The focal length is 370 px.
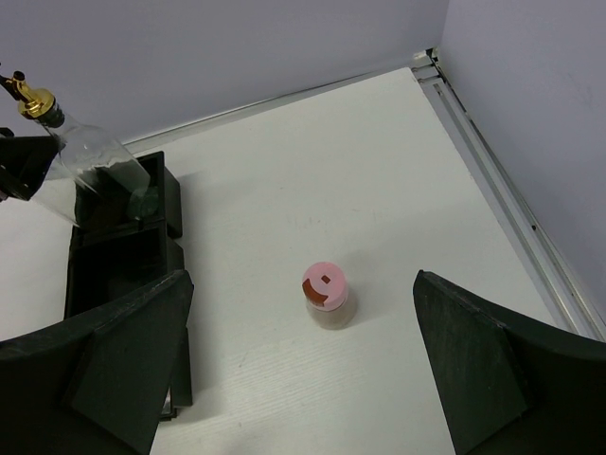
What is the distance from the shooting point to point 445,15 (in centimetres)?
61.3

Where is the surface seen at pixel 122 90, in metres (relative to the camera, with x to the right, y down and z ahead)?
(-0.288, -0.220, 0.602)

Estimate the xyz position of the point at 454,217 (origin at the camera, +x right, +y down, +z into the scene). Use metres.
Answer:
(0.216, -0.012, 0.517)

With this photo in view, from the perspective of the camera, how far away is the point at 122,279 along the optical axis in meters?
0.559

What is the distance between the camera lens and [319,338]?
477 millimetres

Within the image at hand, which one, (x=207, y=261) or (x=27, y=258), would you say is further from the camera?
(x=27, y=258)

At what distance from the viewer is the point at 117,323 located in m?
0.092

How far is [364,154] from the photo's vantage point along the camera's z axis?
1.924ft

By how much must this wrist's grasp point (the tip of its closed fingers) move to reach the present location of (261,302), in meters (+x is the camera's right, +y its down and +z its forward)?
(-0.052, 0.084, 0.362)

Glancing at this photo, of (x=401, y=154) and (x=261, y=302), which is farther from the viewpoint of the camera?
(x=401, y=154)

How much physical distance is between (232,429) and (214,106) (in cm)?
51.9

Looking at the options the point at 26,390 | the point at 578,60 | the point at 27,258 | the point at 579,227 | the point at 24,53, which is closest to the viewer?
the point at 26,390

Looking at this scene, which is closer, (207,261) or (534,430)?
(534,430)

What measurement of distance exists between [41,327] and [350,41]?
662 millimetres

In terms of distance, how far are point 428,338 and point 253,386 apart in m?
0.386

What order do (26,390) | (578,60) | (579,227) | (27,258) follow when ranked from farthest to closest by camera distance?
(27,258) → (579,227) → (578,60) → (26,390)

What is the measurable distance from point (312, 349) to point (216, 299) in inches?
6.02

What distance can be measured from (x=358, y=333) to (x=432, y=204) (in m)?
0.210

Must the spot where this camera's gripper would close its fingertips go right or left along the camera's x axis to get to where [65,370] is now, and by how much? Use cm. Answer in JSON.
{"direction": "left", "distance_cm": 4.6}

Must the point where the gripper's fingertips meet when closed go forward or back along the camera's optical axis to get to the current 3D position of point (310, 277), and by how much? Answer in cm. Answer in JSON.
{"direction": "forward", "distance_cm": 25.6}

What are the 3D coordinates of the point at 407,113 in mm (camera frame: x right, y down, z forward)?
(176, -184, 607)

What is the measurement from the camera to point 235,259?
0.546 m

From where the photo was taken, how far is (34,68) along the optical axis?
536 millimetres

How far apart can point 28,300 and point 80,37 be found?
0.401 m

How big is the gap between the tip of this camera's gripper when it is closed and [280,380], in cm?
35.9

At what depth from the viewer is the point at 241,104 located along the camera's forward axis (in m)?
0.684

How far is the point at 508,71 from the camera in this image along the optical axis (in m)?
0.504
